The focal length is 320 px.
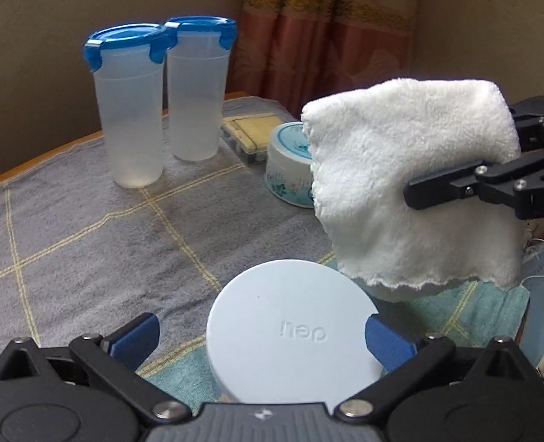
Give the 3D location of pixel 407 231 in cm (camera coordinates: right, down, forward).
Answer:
(8.3, 0.6, 18.3)

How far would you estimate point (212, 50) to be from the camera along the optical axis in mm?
280

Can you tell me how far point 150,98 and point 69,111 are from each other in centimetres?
39.1

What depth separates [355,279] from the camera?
0.213 m

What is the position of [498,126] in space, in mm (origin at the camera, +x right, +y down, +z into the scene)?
(128, -56, 141)

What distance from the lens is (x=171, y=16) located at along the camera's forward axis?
1.807 feet

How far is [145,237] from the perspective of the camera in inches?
10.91

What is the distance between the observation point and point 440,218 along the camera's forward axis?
0.570 feet

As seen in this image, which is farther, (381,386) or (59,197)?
(59,197)

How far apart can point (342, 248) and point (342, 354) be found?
0.261 ft

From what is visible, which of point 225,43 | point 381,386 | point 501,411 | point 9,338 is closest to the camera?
point 501,411

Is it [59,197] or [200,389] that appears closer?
[200,389]

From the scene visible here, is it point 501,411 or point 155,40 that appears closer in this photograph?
point 501,411

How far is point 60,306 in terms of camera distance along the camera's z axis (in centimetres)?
21.1

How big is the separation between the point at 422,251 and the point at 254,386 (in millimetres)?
127

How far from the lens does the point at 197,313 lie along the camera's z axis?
229 mm

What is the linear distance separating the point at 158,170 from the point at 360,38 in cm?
63.7

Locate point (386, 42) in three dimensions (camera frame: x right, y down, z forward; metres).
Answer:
(0.337, -0.529, 0.782)

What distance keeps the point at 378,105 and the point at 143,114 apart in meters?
0.210

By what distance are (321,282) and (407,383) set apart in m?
0.119

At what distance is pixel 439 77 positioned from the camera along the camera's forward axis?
35.28 inches

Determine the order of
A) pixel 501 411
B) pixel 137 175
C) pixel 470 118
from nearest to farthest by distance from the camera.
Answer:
pixel 501 411 → pixel 470 118 → pixel 137 175

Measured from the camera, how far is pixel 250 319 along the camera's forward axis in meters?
0.161
